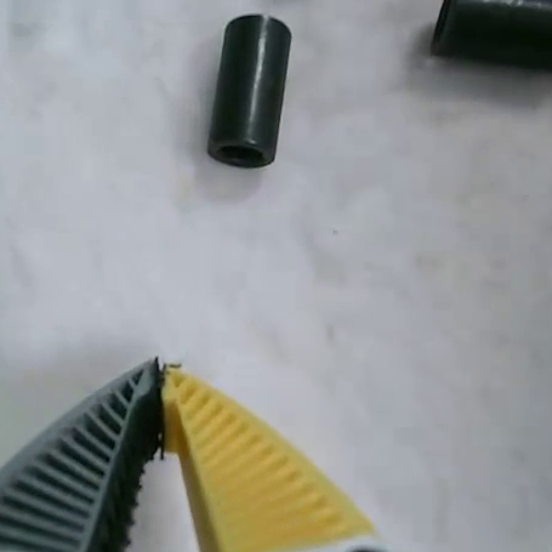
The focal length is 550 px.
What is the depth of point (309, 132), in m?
0.147
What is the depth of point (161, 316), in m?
0.145
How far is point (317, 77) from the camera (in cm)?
14.8
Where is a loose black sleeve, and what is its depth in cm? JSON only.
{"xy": [249, 87], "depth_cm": 13.5}
